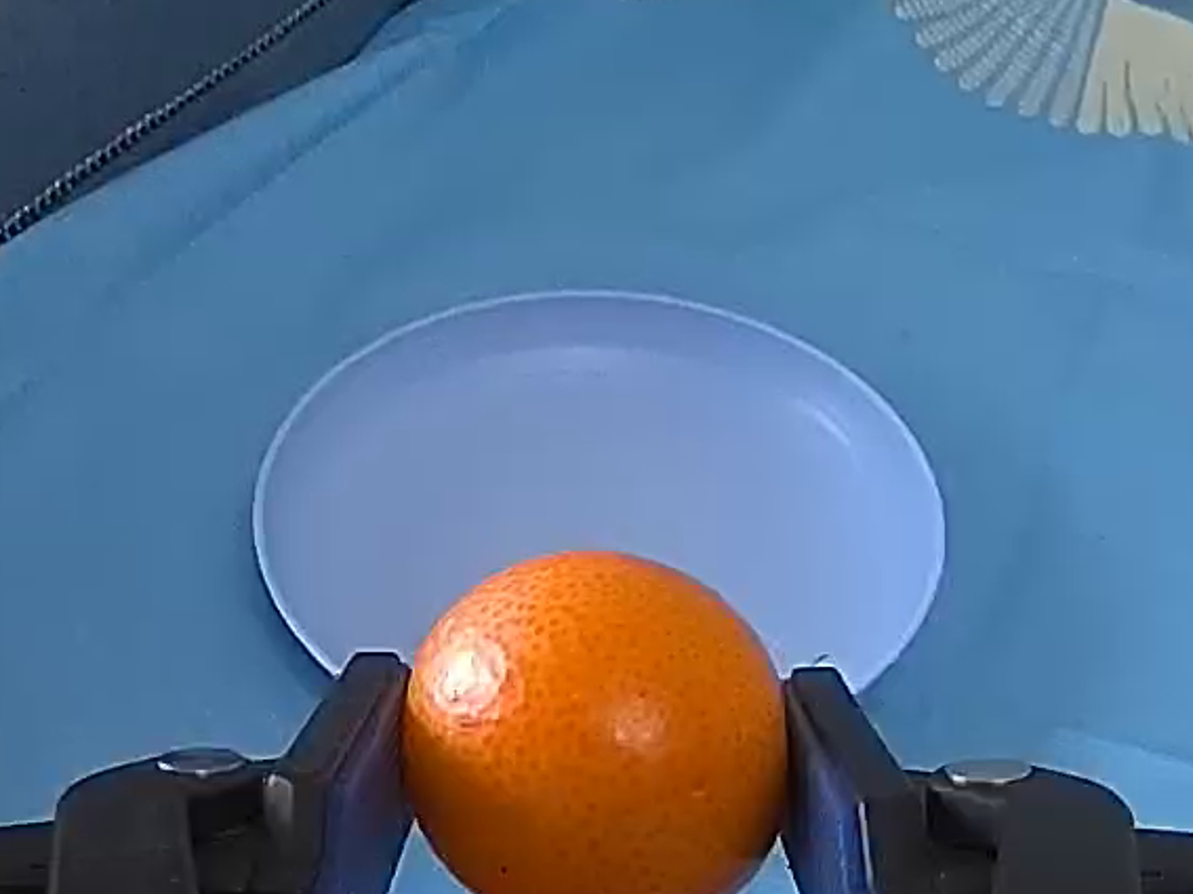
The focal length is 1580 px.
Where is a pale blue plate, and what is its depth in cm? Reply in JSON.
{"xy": [680, 432], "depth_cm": 49.6}
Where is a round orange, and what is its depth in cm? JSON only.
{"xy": [598, 764], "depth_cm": 11.8}
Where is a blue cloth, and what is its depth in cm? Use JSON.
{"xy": [1183, 394], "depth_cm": 52.6}
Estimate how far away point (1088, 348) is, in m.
0.546
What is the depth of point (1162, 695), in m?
0.420
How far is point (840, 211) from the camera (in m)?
0.608
